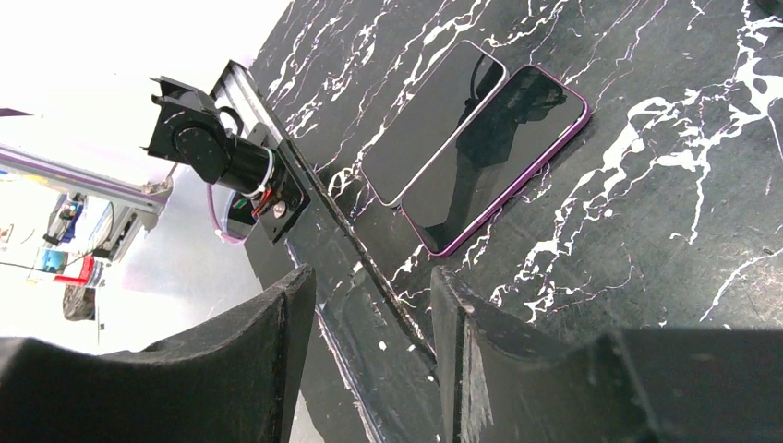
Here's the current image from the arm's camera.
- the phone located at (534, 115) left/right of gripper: right
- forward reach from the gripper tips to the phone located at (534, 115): 149 millimetres
